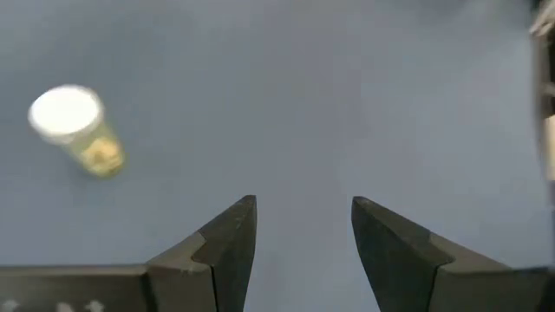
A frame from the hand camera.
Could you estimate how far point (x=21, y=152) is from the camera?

17.2 centimeters.

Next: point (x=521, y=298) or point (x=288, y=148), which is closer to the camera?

Point (x=521, y=298).

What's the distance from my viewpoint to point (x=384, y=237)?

7.9 centimeters.

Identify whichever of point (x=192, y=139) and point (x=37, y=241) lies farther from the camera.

Point (x=192, y=139).

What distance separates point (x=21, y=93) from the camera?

18.7 centimeters.

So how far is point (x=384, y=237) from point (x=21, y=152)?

21.3 centimeters.

